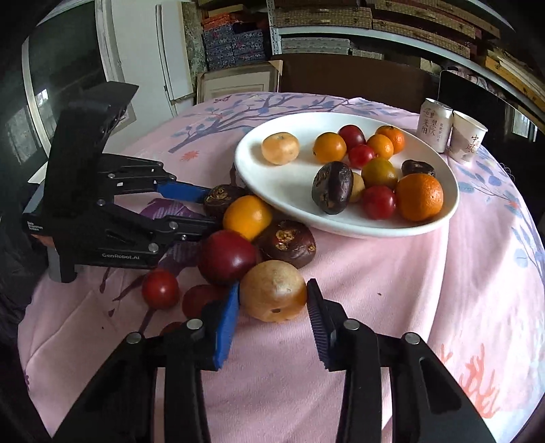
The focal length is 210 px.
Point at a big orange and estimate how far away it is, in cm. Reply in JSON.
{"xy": [419, 193], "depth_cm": 13.5}
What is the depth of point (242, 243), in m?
0.131
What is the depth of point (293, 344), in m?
0.117
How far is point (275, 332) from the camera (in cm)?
12.3
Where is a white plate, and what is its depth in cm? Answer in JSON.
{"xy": [284, 186], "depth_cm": 20.8}
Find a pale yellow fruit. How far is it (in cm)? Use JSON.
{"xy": [281, 147], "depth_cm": 21.4}
